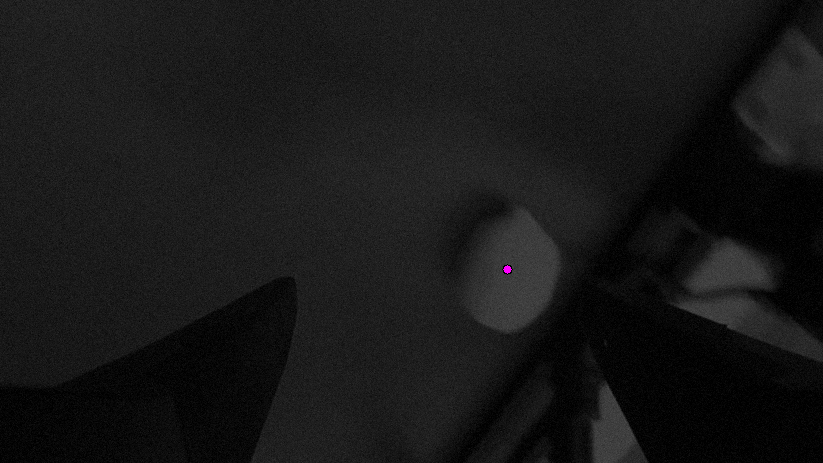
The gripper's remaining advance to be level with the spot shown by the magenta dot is 10.1 centimeters.
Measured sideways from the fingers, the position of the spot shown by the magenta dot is 4.0 centimeters right.
